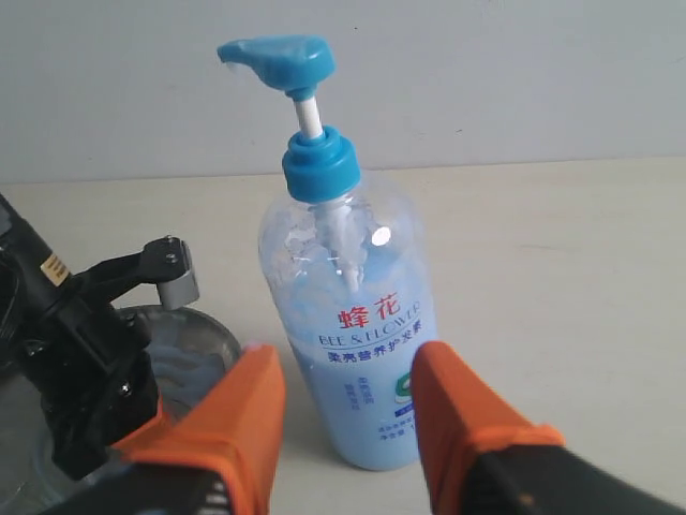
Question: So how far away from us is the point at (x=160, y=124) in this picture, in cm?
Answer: 64.4 centimetres or so.

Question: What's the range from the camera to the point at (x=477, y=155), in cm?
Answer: I'd estimate 57.5 centimetres.

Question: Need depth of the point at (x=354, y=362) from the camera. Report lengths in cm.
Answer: Roughly 27.0 centimetres.

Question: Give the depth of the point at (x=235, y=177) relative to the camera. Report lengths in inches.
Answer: Close to 26.4 inches.

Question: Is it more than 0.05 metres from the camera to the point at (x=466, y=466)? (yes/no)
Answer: Yes.

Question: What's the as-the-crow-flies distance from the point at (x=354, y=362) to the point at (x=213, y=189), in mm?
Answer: Estimated: 440 millimetres.

